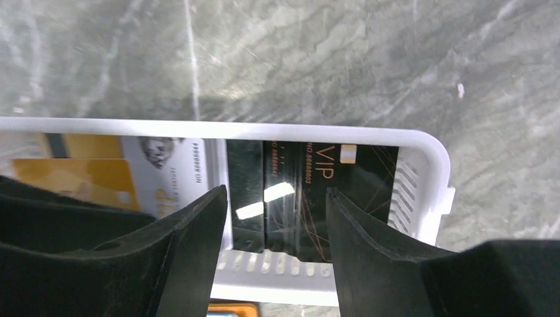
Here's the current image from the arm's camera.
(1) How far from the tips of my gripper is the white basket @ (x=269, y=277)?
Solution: about 2.4 in
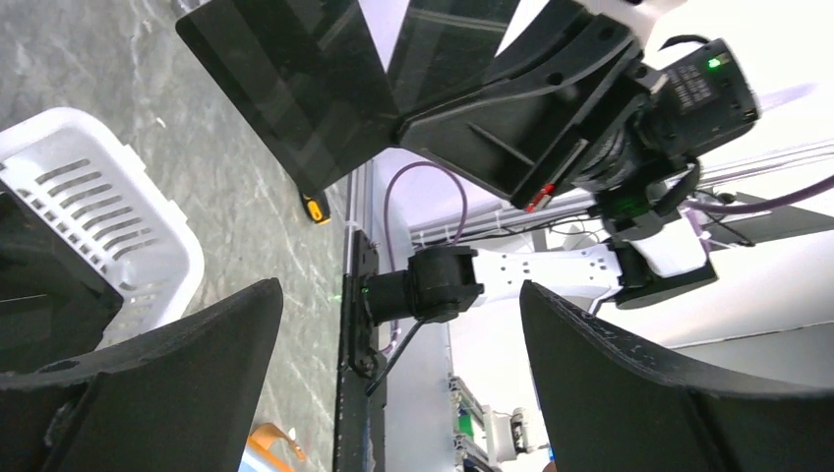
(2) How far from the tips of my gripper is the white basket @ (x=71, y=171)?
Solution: about 7.2 in
